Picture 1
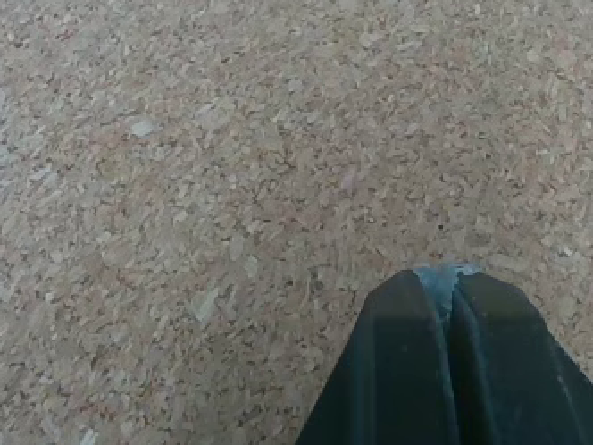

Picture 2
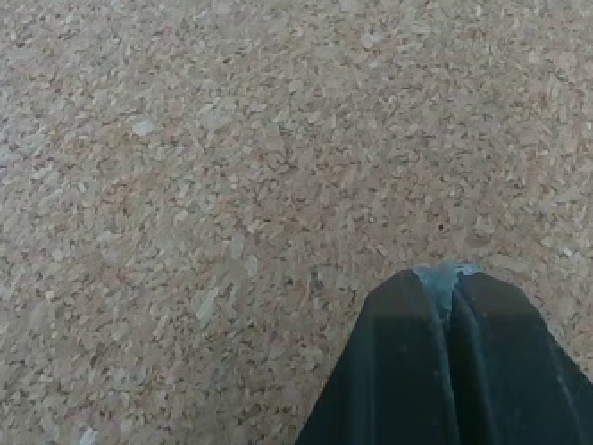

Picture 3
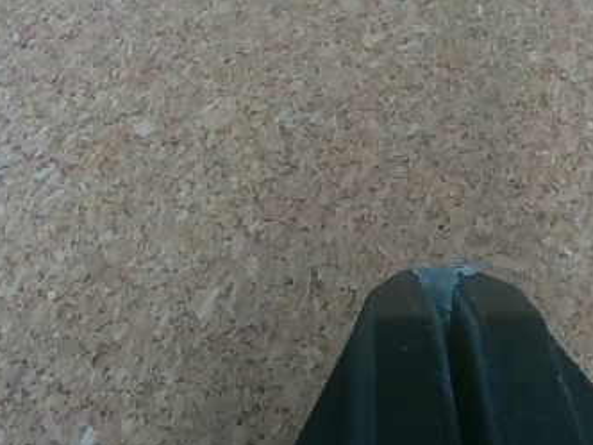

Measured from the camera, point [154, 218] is 0.119 meters away.
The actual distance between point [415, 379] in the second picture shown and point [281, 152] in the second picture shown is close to 0.059 meters.
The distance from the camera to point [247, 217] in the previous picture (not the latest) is 0.116 meters.
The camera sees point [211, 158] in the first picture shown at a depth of 0.122 meters.
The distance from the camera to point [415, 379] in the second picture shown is 0.071 meters.
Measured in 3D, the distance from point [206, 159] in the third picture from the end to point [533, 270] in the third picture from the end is 0.057 meters.
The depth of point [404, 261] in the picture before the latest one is 0.108 meters.
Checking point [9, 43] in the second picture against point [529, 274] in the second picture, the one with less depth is point [529, 274] in the second picture.
